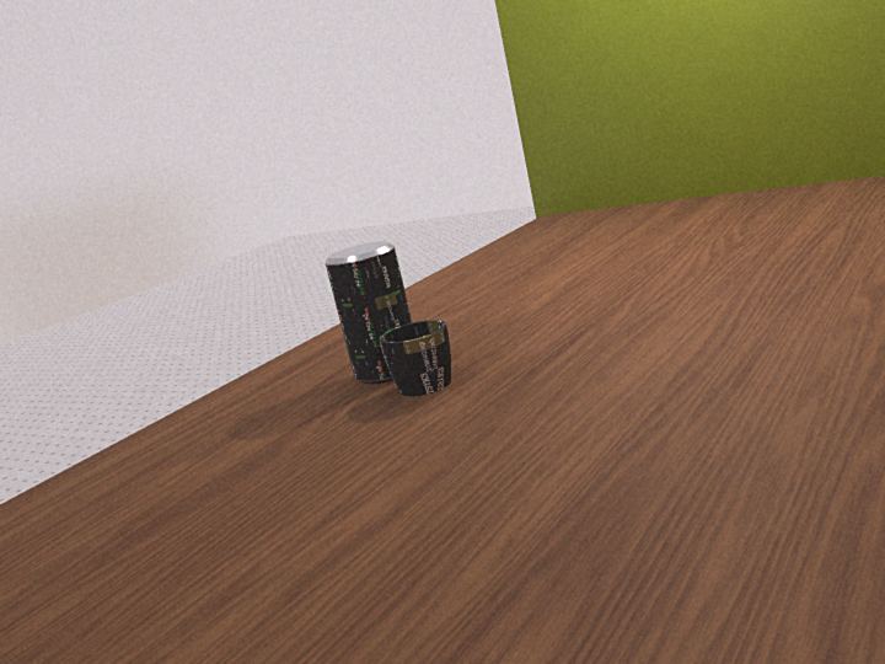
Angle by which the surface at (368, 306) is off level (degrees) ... 90
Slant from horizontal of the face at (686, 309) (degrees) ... 0
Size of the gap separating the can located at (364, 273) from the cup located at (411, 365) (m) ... 0.01
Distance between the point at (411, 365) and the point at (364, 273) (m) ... 0.10
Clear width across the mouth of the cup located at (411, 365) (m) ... 0.05
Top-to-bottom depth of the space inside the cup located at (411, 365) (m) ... 0.05
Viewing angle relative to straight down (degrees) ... 75
